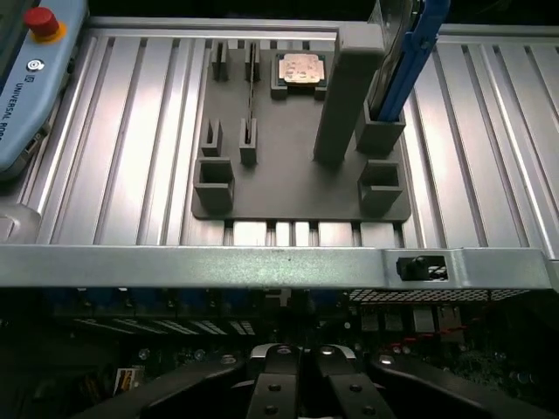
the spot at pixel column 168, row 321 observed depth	185 mm
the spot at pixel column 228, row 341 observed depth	262 mm
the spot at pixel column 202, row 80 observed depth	400 mm
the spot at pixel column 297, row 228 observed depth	324 mm
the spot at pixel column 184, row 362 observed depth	255 mm
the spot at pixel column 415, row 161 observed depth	358 mm
